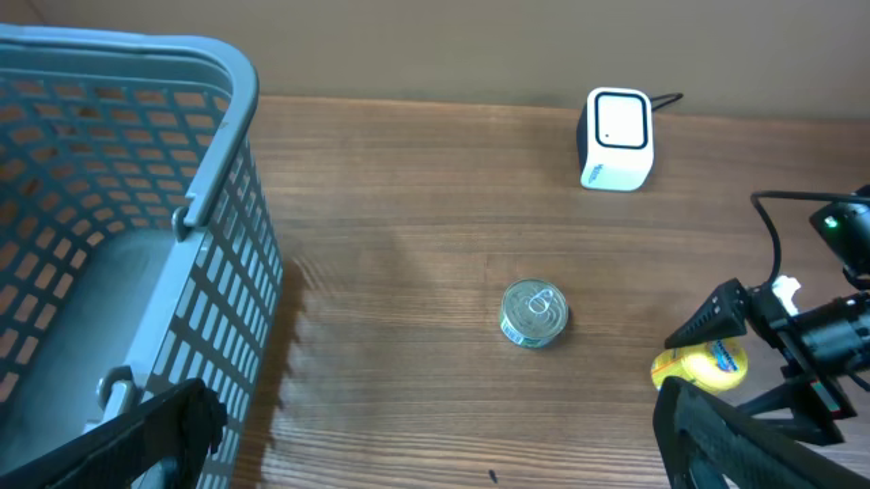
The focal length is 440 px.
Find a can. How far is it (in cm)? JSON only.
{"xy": [533, 317], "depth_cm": 49.6}
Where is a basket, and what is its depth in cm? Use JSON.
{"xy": [140, 256], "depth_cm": 52.4}
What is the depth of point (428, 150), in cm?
66.1
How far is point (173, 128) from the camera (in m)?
0.39
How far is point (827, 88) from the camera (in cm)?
68.3
